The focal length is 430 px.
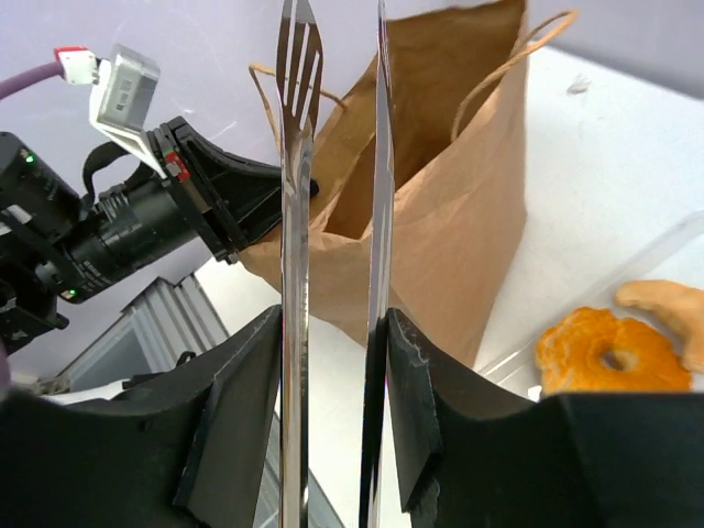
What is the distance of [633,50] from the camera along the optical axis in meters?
0.59

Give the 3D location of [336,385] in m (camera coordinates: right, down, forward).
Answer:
(-0.022, 0.154, 0.579)

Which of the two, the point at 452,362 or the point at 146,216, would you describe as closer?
the point at 452,362

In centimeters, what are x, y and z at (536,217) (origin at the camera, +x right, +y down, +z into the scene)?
(24.5, -7.1, 57.3)

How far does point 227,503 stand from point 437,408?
47mm

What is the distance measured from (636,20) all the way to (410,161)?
0.37 meters

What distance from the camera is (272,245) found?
1.026ft

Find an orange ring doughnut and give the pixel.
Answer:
[600, 353]

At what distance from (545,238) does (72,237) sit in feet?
1.69

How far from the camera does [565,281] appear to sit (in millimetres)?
521

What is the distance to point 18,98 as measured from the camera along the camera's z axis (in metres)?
0.51

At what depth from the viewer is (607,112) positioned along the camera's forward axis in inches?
23.69

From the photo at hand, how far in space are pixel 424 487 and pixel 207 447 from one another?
0.118ft

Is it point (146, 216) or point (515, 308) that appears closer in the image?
point (146, 216)

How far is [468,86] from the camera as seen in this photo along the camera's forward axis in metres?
0.42

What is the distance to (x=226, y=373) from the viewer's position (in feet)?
0.29

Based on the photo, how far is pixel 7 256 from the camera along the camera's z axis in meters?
0.28

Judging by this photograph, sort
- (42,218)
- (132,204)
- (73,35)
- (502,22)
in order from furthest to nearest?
(73,35) > (502,22) > (132,204) > (42,218)
